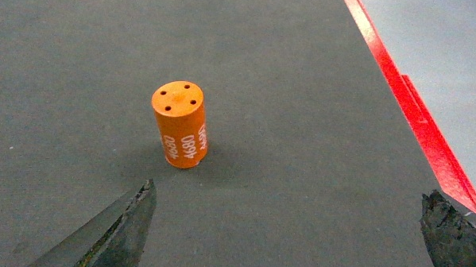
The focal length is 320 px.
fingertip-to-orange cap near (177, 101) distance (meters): 0.196
